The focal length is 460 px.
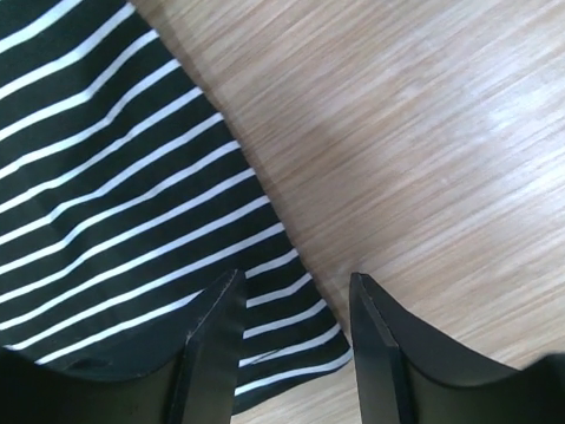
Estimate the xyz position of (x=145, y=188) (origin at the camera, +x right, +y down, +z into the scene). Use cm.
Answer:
(-4.4, -0.8, 15.0)

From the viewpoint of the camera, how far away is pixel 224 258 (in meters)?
0.152

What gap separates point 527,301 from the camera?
0.461 feet

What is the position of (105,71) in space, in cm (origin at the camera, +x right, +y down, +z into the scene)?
(-4.8, -3.8, 12.9)

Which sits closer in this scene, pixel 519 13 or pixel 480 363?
pixel 480 363

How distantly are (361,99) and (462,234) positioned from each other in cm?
5.1

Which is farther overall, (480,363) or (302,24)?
(302,24)

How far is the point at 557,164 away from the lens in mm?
130

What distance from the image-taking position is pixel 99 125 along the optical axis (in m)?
0.136

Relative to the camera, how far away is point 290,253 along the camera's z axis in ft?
0.477

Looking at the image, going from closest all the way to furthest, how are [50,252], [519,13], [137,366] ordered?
[137,366], [519,13], [50,252]

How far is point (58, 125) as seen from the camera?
0.135 metres

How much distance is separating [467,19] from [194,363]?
0.113 m

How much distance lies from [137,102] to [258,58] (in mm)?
38

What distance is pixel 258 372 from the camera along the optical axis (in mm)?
159

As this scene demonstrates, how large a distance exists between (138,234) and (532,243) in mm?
125

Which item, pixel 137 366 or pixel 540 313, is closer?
pixel 137 366

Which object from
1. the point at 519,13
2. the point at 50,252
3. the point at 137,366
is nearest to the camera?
the point at 137,366

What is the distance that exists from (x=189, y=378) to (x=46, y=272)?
0.109 meters

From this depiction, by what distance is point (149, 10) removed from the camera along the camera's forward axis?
5.61 inches

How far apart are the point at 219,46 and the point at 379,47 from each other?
47 mm

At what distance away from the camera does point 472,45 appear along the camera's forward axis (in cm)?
12.7

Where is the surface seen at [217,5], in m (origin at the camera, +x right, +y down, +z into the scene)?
(-0.019, -0.061, 0.138)
